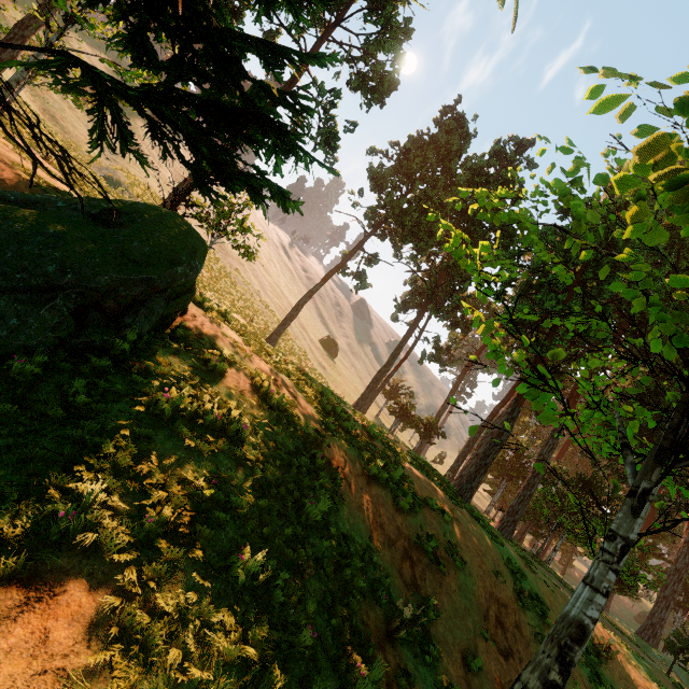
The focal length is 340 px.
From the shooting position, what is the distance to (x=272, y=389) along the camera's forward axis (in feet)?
30.4

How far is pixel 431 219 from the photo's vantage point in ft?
19.2

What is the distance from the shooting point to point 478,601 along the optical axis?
10547 mm

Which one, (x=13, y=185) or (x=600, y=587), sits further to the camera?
(x=13, y=185)

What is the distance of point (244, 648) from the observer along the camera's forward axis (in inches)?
155

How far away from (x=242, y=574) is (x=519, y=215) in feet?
28.5

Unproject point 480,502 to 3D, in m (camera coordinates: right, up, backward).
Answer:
(26.26, -30.42, -66.44)

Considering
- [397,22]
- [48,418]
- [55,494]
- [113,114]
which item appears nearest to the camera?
[113,114]

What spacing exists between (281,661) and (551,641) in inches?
141

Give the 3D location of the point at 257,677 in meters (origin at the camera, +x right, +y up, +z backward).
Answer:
(-0.97, -3.72, -3.85)

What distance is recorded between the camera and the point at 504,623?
35.3ft

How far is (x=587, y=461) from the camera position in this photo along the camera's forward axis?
57688mm

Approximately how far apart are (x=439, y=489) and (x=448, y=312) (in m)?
22.8

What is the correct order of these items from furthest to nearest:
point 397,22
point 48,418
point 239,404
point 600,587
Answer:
point 397,22
point 239,404
point 48,418
point 600,587

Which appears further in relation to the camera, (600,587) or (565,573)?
(565,573)

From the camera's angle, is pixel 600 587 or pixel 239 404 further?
pixel 239 404

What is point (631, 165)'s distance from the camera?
3729 mm

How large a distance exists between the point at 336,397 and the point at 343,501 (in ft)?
32.7

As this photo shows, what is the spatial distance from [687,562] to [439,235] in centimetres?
4172

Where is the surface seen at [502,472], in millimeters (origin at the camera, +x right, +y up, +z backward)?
(19085, -15437, -41688)

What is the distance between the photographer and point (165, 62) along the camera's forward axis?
4.40m

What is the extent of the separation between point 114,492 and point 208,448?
1482 millimetres

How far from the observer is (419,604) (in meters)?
8.72
